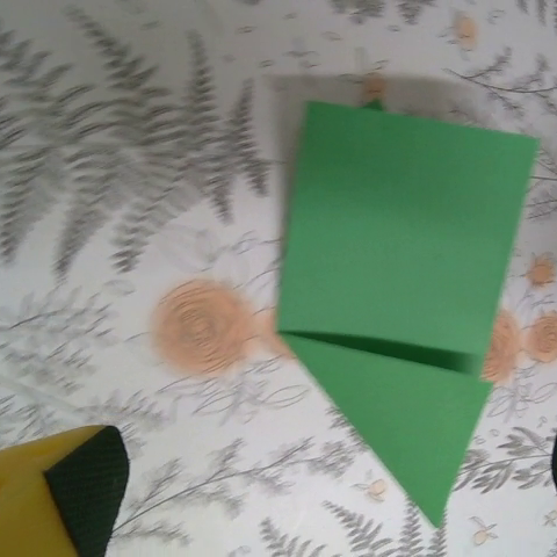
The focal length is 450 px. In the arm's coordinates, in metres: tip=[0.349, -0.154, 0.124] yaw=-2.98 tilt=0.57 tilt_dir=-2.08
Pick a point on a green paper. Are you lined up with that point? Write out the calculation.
Green paper: pixel (407, 203)
Going straight down, the gripper lands at: (243, 356)
Offset right in the picture: about 0.066 m
Offset up in the picture: about 0.064 m
Picture right, in the arm's axes = (cos(yaw), sin(yaw)) = (cos(-2.98), sin(-2.98)) = (-0.987, -0.161)
Picture up, in the arm's axes = (-sin(yaw), cos(yaw)) = (0.161, -0.987)
Move = offset right * picture right + offset up * picture up = 0.066 * (-0.987, -0.161) + 0.064 * (0.161, -0.987) = (-0.055, -0.074) m
New position = tip + move = (0.349, -0.154) + (-0.055, -0.074) = (0.294, -0.228) m
Distance to move = sqrt((-0.055)^2 + (-0.074)^2) = 0.092 m
Lined up (within 0.02 m)? 0.092 >= 0.02, so no
